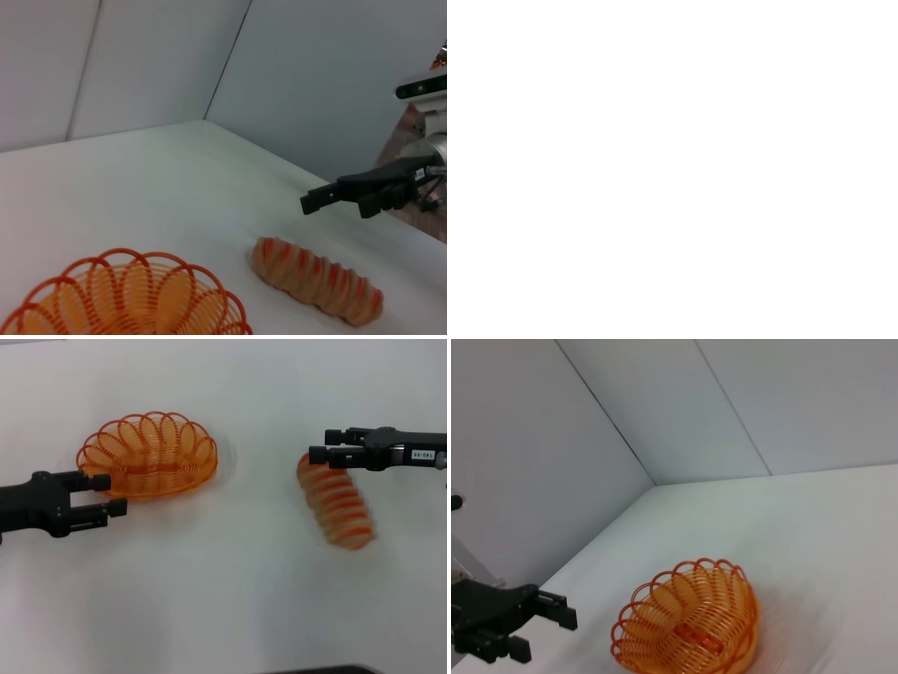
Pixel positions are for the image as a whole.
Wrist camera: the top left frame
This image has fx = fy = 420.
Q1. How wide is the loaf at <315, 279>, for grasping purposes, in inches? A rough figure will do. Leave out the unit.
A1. 2

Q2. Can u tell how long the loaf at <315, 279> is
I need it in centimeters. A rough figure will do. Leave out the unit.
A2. 13

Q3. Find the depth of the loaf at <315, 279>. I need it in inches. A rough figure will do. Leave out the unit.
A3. 16

